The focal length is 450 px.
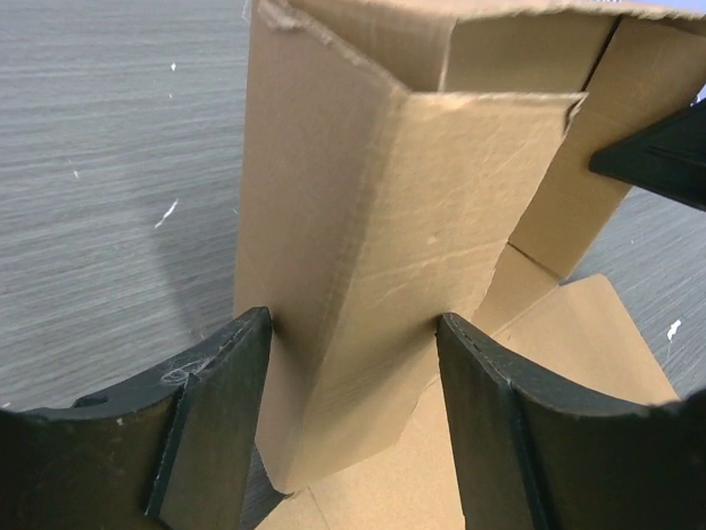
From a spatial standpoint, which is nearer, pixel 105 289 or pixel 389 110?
pixel 389 110

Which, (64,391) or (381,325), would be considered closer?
(381,325)

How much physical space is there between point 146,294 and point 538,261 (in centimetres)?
28.5

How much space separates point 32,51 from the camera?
285 mm

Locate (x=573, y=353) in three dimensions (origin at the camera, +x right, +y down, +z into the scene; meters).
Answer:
(0.167, 0.067, 0.334)

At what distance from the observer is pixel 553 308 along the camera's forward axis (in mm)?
343

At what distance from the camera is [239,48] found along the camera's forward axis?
35.4 cm

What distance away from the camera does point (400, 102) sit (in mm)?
83

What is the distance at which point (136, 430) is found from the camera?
61mm

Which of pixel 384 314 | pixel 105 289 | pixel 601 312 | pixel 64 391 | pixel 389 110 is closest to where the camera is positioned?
pixel 389 110

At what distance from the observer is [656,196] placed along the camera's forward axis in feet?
1.659

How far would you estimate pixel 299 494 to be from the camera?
0.686 ft

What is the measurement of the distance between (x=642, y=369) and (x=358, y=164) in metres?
0.380

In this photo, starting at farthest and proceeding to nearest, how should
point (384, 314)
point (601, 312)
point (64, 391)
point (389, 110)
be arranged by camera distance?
point (601, 312) → point (64, 391) → point (384, 314) → point (389, 110)

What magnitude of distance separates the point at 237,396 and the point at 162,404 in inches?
1.53

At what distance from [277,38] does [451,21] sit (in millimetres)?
49

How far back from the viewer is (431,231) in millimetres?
112

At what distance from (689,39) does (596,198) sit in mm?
104

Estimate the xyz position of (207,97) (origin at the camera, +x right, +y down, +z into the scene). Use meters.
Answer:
(-0.106, -0.122, 0.323)

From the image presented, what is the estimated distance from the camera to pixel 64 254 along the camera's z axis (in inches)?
9.57

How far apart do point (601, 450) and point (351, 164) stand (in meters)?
0.069

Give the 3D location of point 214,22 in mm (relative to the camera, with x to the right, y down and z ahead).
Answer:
(-111, -195, 355)
